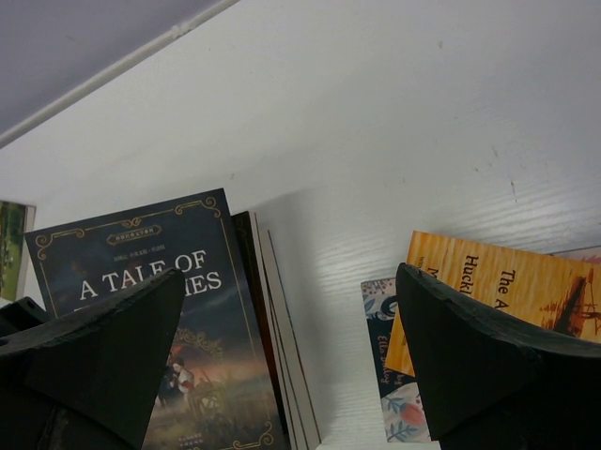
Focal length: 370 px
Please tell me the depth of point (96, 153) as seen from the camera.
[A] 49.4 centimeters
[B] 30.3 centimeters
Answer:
A
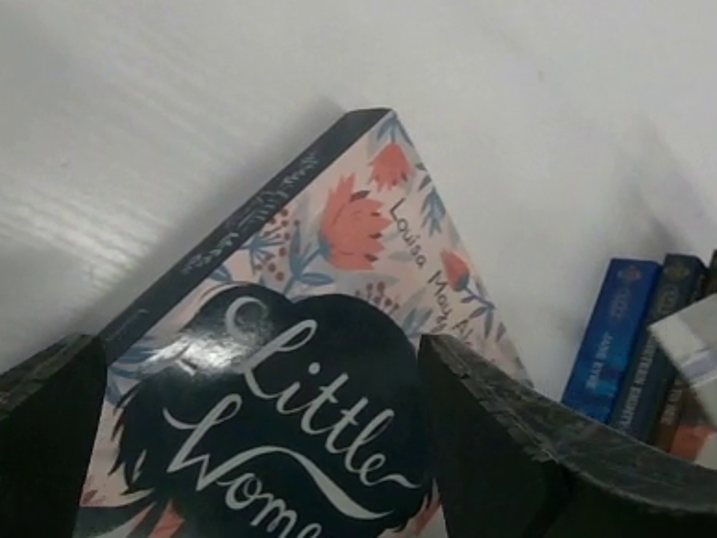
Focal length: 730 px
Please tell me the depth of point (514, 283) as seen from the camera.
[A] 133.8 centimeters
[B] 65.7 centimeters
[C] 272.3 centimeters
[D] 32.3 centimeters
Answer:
D
